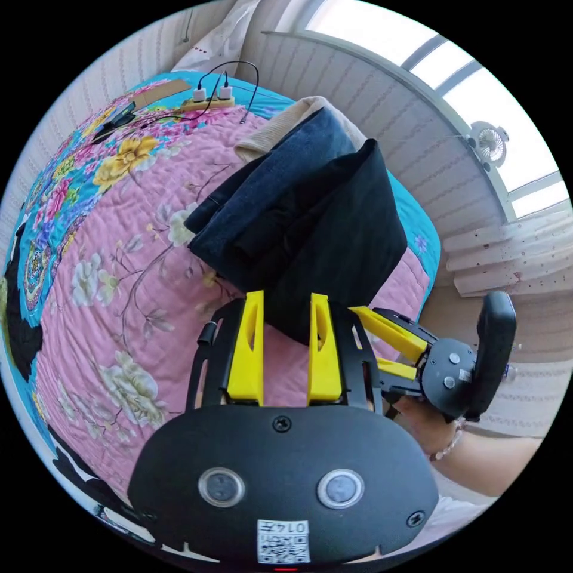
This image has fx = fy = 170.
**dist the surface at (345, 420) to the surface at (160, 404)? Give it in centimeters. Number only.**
37.3

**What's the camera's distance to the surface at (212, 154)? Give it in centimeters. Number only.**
33.9

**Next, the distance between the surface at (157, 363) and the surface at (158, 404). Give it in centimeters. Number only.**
9.1

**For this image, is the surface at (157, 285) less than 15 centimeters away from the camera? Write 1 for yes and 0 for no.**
0

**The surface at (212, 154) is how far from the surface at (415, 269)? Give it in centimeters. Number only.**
67.4

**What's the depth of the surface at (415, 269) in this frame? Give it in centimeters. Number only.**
42.1

